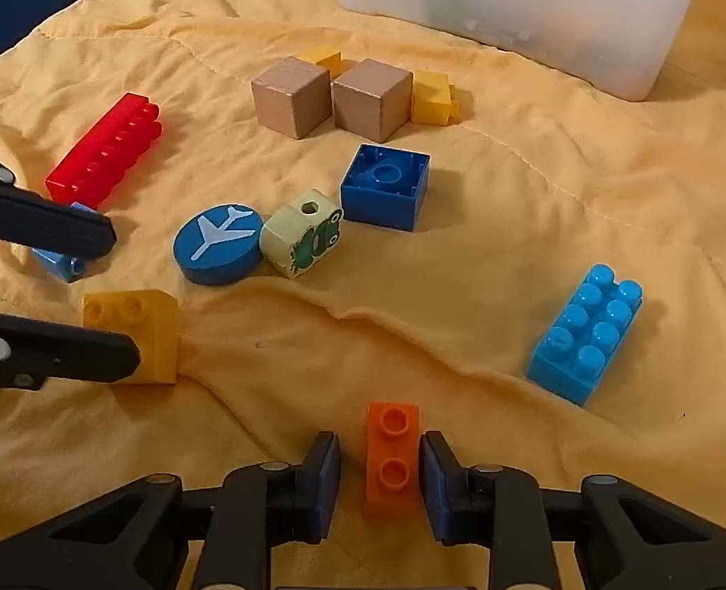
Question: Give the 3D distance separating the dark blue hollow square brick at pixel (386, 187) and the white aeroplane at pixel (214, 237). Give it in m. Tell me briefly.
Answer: Looks like 0.072 m.

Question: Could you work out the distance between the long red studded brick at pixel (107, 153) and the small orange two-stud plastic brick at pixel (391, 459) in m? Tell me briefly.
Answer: I get 0.196 m.

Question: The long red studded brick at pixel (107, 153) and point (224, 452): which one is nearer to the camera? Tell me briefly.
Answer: The nearer one is point (224, 452).

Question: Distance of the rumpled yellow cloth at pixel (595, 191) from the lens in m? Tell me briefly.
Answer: Estimated at 0.224 m.

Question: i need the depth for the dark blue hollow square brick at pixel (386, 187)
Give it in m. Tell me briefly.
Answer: Its depth is about 0.210 m.

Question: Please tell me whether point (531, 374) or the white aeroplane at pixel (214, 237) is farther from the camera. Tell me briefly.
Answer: The white aeroplane at pixel (214, 237) is farther.

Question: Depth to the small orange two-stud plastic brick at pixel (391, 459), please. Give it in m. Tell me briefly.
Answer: It's roughly 0.130 m from the lens.

